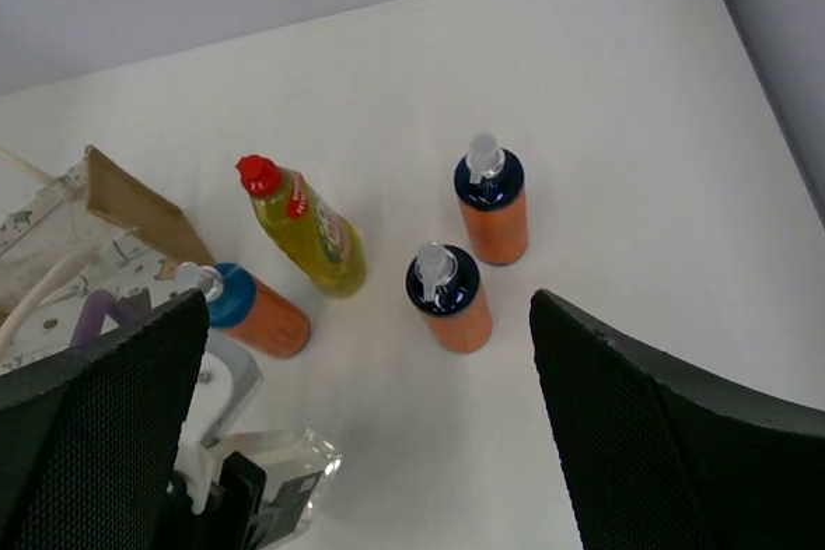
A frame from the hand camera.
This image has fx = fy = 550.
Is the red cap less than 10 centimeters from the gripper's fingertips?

no

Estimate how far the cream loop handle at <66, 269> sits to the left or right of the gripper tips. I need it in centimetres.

The horizontal offset in the image from the tool tip to the cream loop handle at <66, 269> is 26.4 centimeters to the left.

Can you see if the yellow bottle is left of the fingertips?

yes

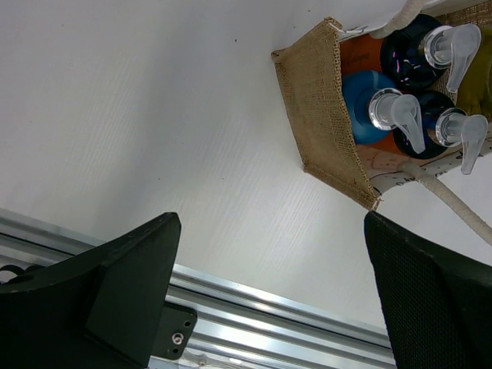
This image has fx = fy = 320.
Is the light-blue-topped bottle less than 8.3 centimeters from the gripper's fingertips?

no

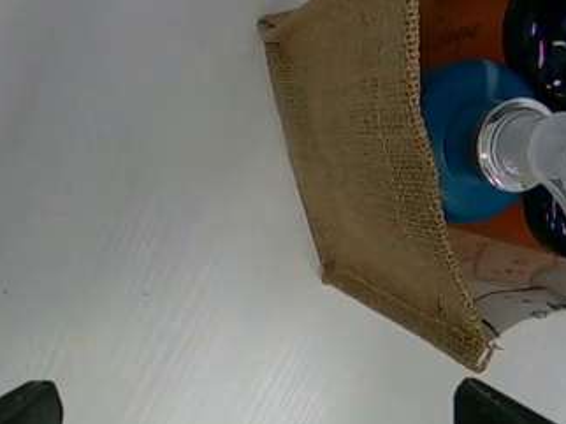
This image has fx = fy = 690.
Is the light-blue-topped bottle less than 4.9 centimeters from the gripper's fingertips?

no

